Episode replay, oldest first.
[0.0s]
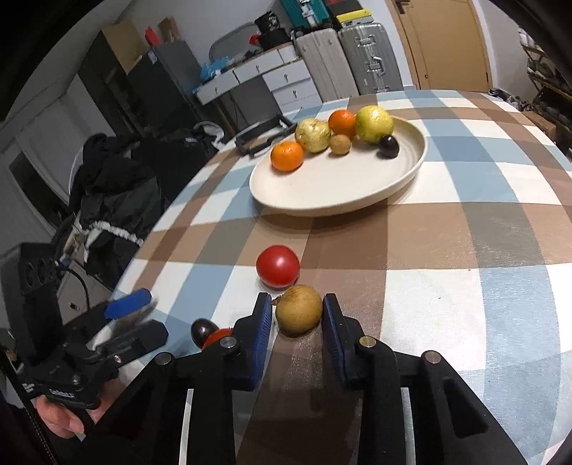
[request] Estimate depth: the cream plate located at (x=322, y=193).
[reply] Approximately 21.3 centimeters.
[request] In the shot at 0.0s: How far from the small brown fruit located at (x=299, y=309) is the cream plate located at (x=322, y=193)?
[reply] Approximately 13.2 centimeters.
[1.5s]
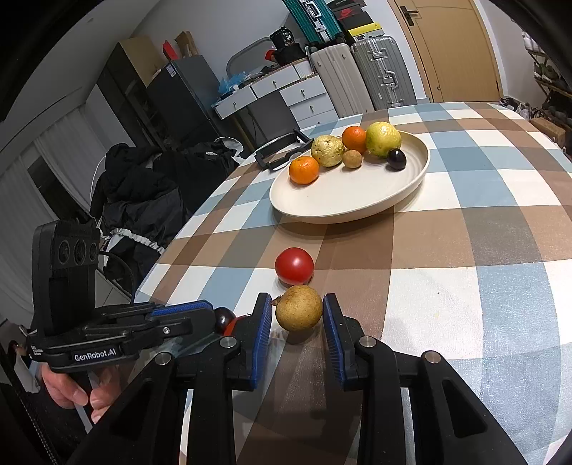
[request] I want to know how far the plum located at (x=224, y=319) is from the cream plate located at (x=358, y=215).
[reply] Approximately 13.8 centimeters.
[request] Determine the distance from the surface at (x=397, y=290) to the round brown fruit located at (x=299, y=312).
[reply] Approximately 7.1 centimeters.
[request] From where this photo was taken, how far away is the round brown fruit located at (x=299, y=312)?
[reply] Approximately 11.6 centimeters.
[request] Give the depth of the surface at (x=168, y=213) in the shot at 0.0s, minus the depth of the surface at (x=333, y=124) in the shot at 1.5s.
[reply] -9.6 centimeters.
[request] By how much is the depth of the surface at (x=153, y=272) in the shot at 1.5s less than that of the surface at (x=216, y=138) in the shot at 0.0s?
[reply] 55.2 centimeters.
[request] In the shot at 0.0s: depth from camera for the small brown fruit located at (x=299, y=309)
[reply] Approximately 11.6 centimeters.
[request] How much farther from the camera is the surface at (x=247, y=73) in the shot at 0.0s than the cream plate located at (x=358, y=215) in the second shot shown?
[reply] 114.4 centimeters.
